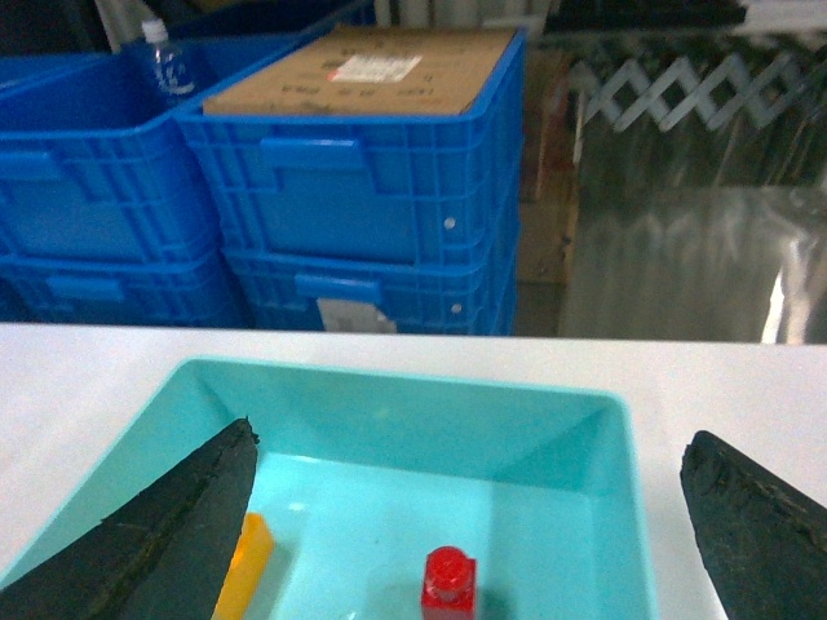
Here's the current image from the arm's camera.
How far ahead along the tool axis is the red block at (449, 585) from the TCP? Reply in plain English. Ignoring sideways offset, the red block at (449, 585) is ahead of the fingertips along the gripper's pointing direction by 9.3 cm.
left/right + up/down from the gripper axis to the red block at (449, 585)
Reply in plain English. The sideways and vertical offset from the gripper's axis to the red block at (449, 585) is 0.4 cm right and 19.2 cm down.
